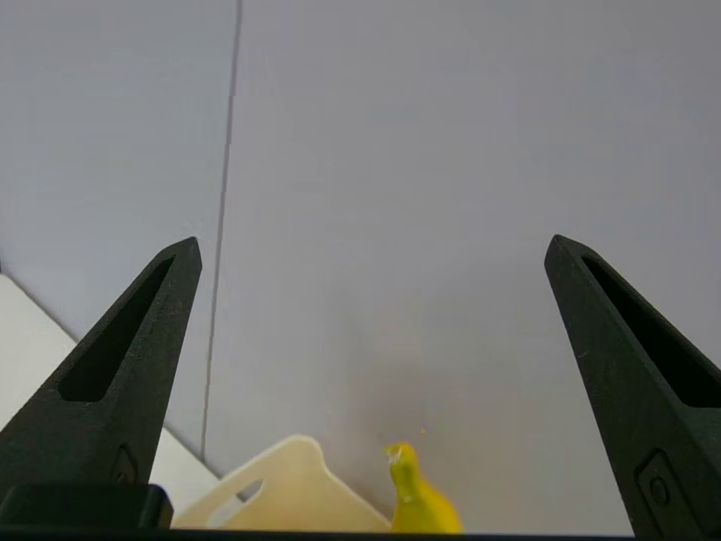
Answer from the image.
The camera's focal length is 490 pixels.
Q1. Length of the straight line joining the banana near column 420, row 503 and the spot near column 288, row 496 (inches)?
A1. 4.0 inches

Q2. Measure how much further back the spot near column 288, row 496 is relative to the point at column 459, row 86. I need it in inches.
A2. 4.1 inches

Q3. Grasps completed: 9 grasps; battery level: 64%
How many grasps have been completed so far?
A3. So far, 9 grasps have been completed.

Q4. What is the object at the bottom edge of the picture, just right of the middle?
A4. It looks like a banana, with its stem end pointing up.

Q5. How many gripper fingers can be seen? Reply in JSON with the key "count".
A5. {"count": 2}

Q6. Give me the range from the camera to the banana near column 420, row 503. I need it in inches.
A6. 9.3 inches

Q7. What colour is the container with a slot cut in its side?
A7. The container is cream, or pale yellow.

